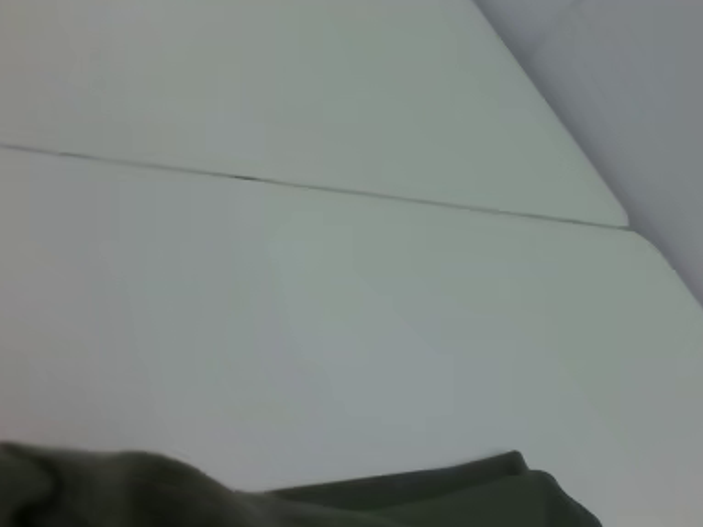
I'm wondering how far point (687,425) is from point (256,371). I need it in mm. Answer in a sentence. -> Point (256,371) and point (687,425) sit about 374 millimeters from each other.
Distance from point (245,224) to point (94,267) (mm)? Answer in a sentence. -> The distance of point (94,267) from point (245,224) is about 112 millimeters.
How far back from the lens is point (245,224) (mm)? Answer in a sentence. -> Along the camera's viewing axis, point (245,224) is 560 millimeters out.
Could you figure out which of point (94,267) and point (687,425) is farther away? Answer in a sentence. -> When point (94,267) and point (687,425) are compared by camera distance, the farther is point (687,425).
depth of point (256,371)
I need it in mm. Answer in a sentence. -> Relative to the camera, point (256,371) sits at a depth of 491 millimeters.
